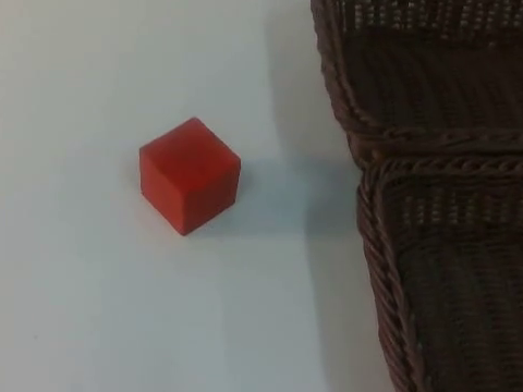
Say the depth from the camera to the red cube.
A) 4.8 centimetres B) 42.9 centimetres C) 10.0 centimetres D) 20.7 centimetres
B) 42.9 centimetres
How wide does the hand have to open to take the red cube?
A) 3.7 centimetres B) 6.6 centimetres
B) 6.6 centimetres
